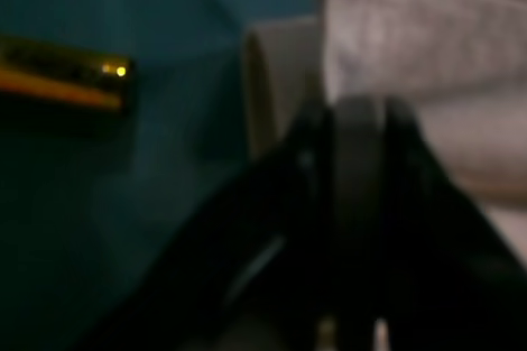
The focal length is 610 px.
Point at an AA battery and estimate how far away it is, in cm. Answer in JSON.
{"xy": [11, 70], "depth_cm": 13.4}
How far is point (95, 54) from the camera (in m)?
0.137
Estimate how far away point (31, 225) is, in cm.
15.1
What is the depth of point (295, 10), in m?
0.150
